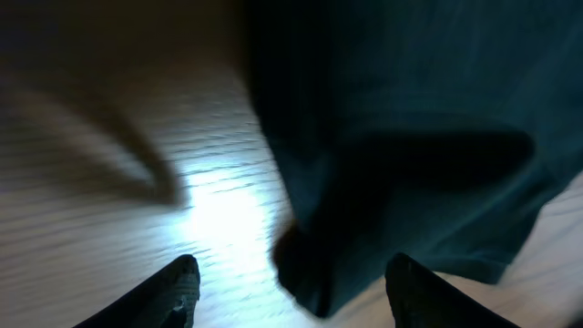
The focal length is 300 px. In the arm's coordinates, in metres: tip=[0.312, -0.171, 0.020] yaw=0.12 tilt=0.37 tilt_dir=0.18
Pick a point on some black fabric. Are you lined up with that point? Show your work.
Black fabric: pixel (417, 99)
Going straight down, the gripper lands at: (263, 216)
Offset right in the picture ≈ 0.063 m
Offset up in the picture ≈ 0.045 m
Picture right, in the arm's axes = (cos(yaw), sin(yaw)) = (cos(0.12), sin(0.12)) = (0.993, 0.120)
Picture up, in the arm's axes = (-sin(yaw), cos(yaw)) = (-0.120, 0.993)
Move = offset right × picture right + offset up × picture up = 0.063 × (0.993, 0.120) + 0.045 × (-0.120, 0.993) = (0.057, 0.052) m
Target = tip + move = (0.312, -0.171) + (0.057, 0.052) = (0.369, -0.119) m
Distance to move = √(0.057² + 0.052²) = 0.077 m
Lined up (within 0.02 m)? 0.077 ≥ 0.02, so no
